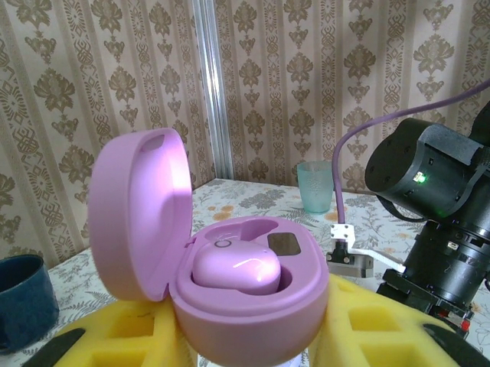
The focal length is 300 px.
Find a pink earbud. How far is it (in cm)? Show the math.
Position in the image: (246, 267)
Endpoints: (194, 259), (279, 272)
Size in pixels = √((279 − 194)² + (272 − 259)²) = 86 px
Real size ≈ 2.0 cm
Distance = focal length × real size ÷ size in pixels = 300 × 2.0 ÷ 86 = 7.0 cm
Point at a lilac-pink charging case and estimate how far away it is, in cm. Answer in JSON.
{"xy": [143, 245], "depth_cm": 7.7}
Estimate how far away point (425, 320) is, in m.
0.06
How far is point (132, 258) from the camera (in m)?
0.06
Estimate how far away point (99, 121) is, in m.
0.59
